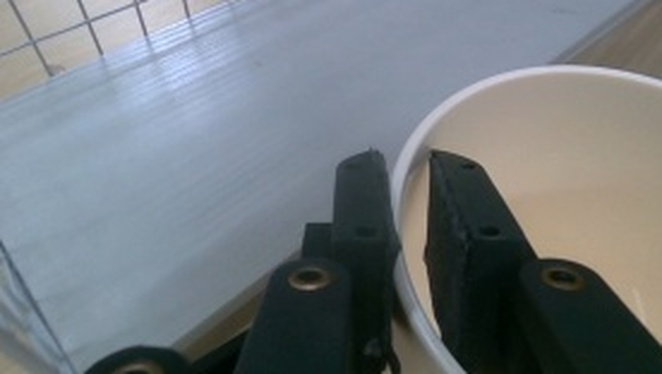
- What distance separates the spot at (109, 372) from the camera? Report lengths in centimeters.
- 6.0 cm
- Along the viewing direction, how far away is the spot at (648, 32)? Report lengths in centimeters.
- 30.8 cm
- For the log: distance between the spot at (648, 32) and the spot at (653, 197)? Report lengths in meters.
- 0.200 m
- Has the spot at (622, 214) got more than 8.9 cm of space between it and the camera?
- yep
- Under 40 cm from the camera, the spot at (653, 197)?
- yep
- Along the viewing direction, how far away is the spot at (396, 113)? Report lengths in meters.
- 0.241 m
